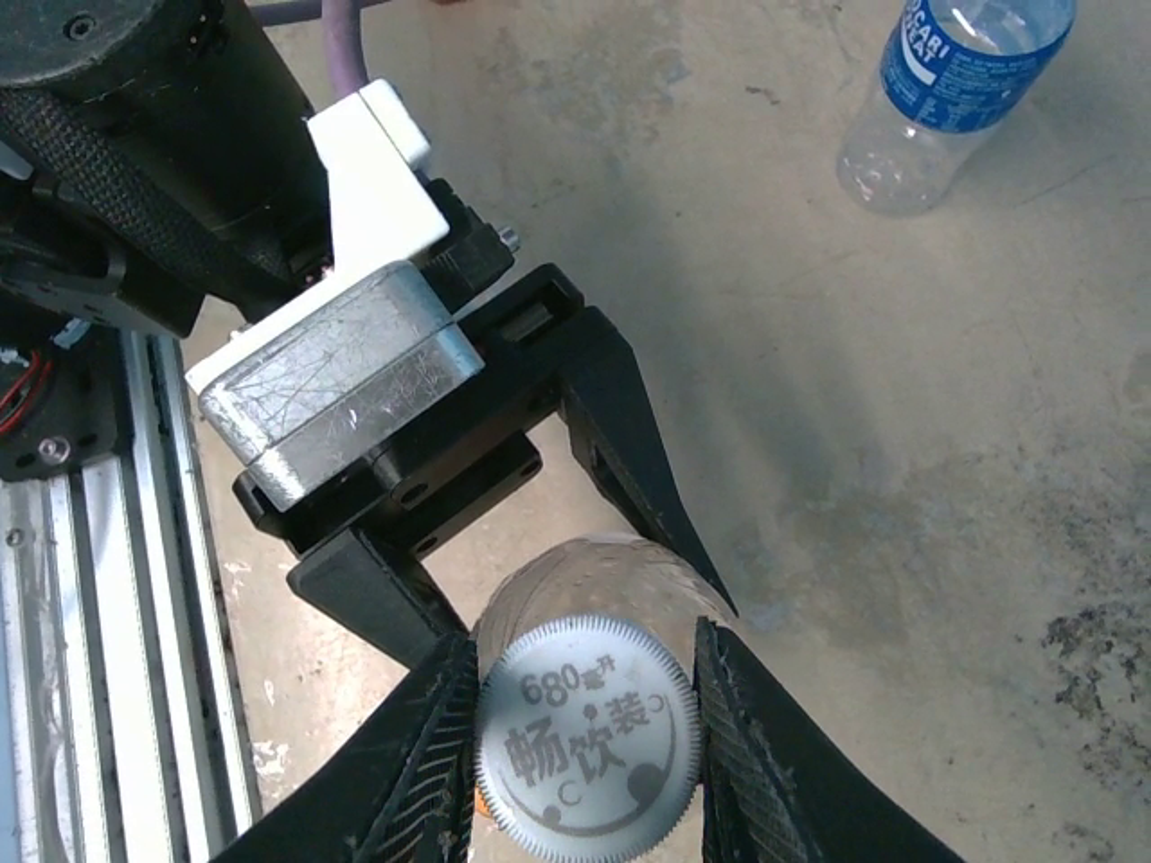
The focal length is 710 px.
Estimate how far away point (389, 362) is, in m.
0.112
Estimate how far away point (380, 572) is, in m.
0.167
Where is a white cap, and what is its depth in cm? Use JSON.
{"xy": [588, 714], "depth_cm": 8.7}
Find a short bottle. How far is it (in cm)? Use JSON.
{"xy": [961, 62], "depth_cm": 28.6}
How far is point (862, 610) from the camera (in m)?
0.335
